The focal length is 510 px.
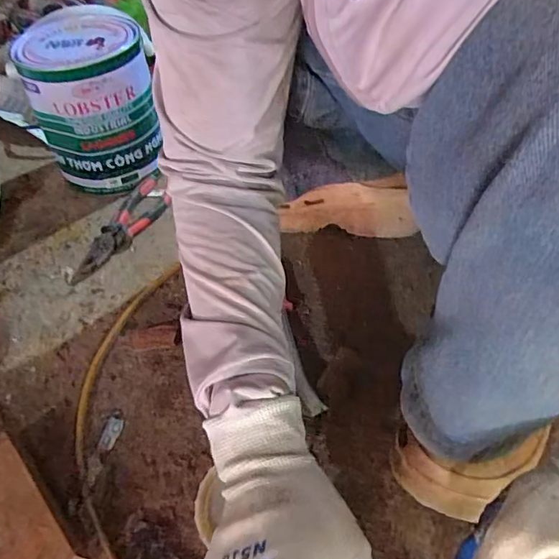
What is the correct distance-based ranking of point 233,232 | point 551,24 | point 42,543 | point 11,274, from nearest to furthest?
point 551,24 → point 233,232 → point 42,543 → point 11,274

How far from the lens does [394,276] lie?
60.7 cm

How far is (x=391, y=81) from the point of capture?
11.03 inches

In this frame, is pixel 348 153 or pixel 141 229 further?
pixel 141 229

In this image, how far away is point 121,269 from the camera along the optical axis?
0.634 metres

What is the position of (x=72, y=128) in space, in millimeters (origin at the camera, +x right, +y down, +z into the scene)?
(-264, -194, 646)

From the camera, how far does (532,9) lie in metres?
0.149

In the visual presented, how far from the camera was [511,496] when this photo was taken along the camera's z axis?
0.274 m

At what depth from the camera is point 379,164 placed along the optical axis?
54.5 cm

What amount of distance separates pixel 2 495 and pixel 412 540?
0.342m

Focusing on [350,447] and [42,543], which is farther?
[350,447]

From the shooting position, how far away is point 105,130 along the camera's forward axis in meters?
0.652

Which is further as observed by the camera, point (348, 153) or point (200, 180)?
point (348, 153)

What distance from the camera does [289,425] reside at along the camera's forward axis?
0.301 meters

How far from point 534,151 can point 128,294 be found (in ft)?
1.729

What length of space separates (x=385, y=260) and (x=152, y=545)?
15.47 inches

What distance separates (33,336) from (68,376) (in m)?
0.075

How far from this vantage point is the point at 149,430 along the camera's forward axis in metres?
0.498

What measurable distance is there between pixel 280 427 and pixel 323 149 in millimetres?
305

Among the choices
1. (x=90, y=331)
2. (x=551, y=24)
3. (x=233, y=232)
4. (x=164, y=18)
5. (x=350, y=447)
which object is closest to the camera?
(x=551, y=24)

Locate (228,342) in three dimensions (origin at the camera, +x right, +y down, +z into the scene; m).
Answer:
(-0.032, 0.039, 0.316)

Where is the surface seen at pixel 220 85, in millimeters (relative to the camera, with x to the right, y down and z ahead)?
(-37, -120, 313)

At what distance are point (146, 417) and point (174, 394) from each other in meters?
0.034
